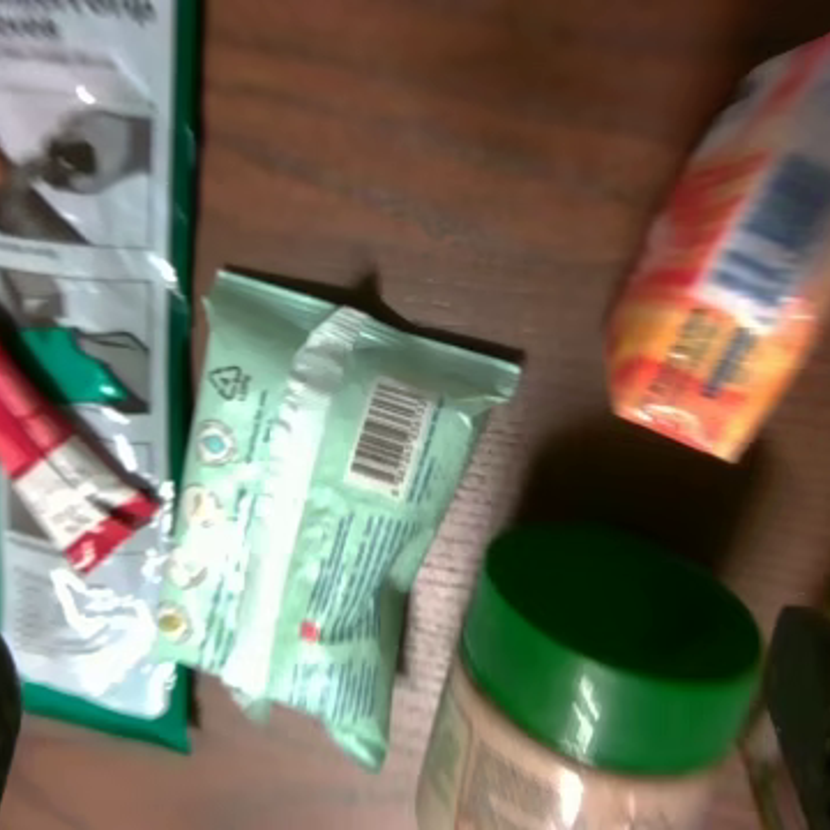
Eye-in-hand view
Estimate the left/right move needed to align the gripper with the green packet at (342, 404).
0.8 cm to the left
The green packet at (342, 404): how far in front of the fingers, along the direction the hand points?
10.2 cm
